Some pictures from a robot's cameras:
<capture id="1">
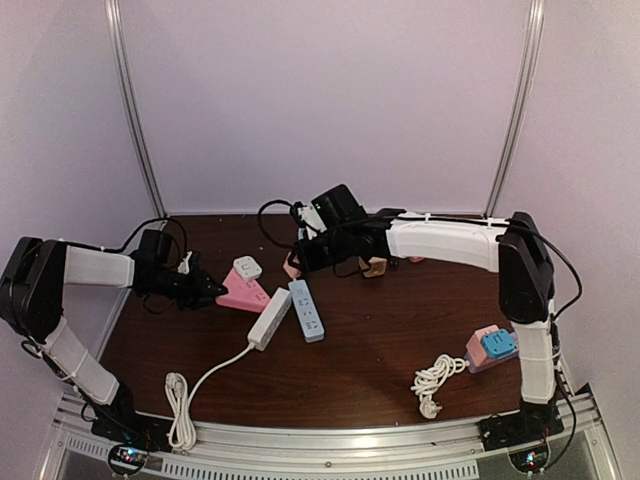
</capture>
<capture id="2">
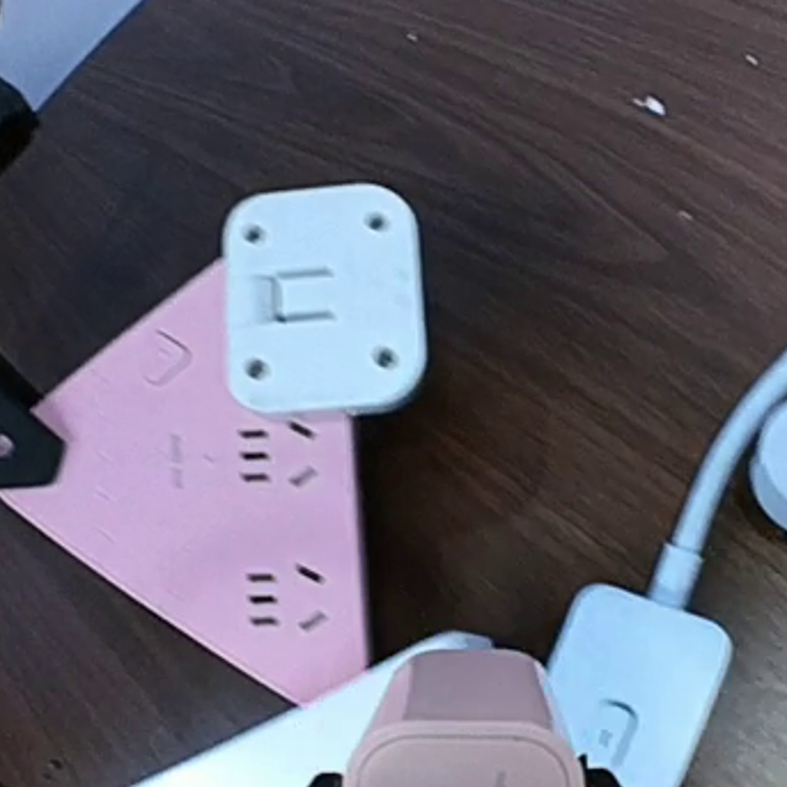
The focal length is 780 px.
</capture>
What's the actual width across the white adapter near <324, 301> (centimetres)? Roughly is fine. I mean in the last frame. 6
